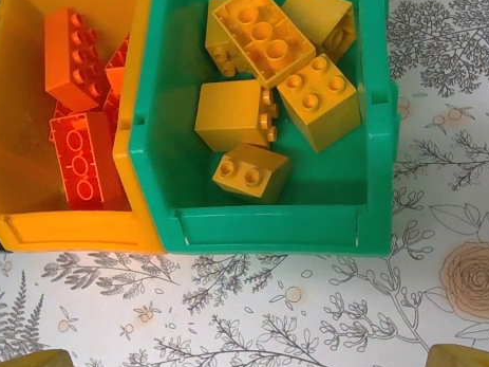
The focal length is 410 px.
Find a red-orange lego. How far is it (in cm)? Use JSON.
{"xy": [74, 77], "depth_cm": 26.1}
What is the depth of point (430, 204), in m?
0.224
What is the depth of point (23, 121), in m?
0.274
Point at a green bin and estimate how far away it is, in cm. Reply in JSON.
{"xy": [334, 206], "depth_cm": 19.5}
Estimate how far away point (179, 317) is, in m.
0.253
